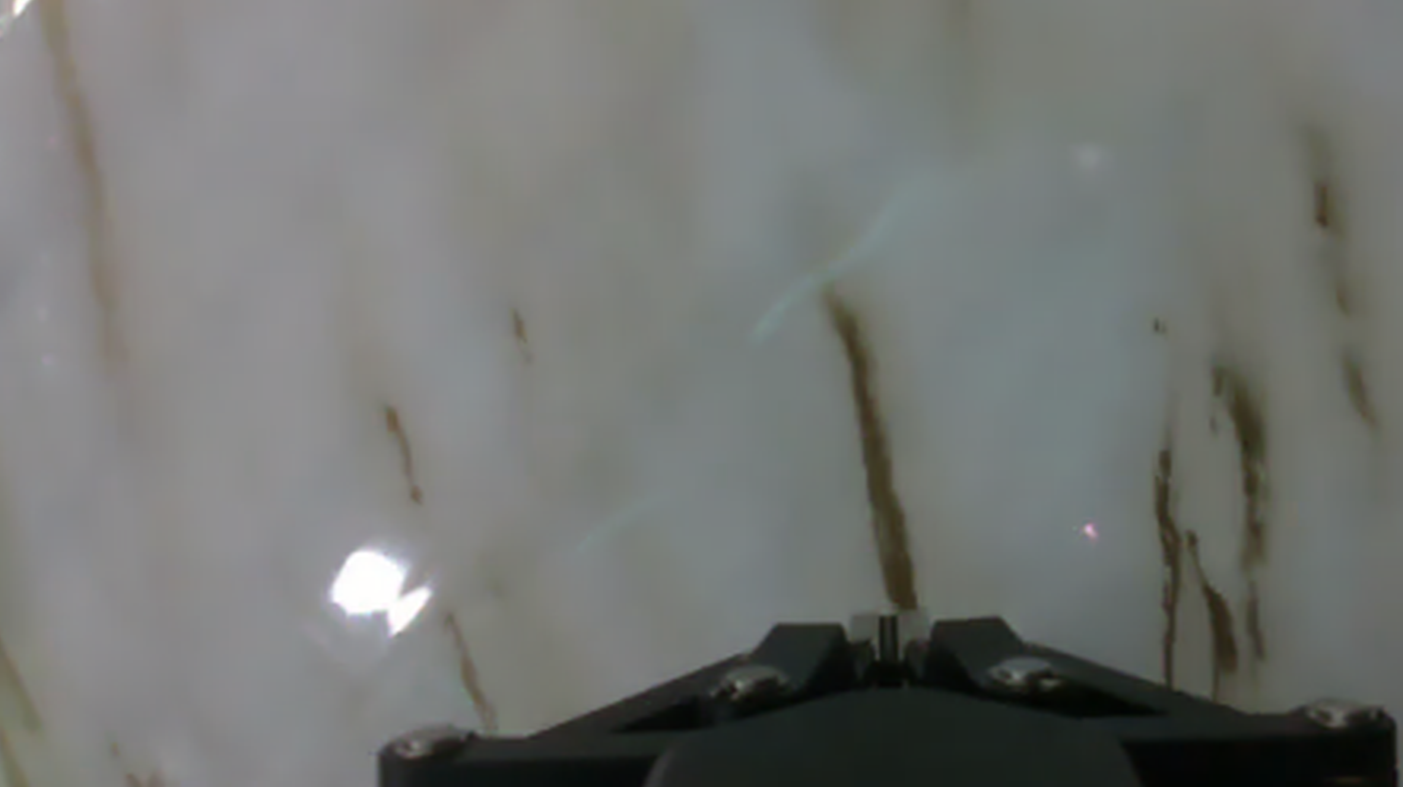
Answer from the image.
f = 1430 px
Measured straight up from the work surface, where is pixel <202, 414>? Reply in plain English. Pixel <202, 414> is 0.000 m above the work surface.
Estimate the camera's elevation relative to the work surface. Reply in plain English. The camera is 0.281 m above the work surface.
